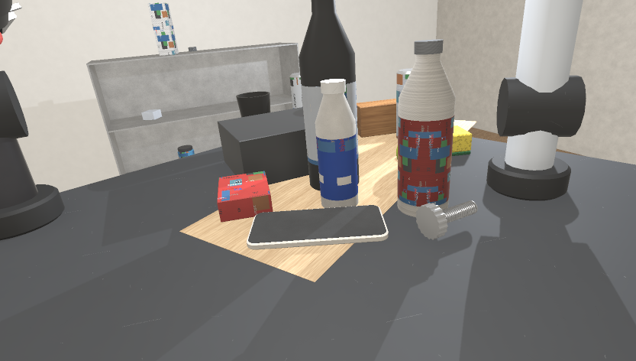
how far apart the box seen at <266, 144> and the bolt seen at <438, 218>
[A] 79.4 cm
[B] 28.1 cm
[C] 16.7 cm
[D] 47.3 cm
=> B
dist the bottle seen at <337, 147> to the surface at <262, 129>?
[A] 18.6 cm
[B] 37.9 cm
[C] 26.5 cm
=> A
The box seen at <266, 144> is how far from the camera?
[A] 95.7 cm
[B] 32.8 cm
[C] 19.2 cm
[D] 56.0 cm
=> D
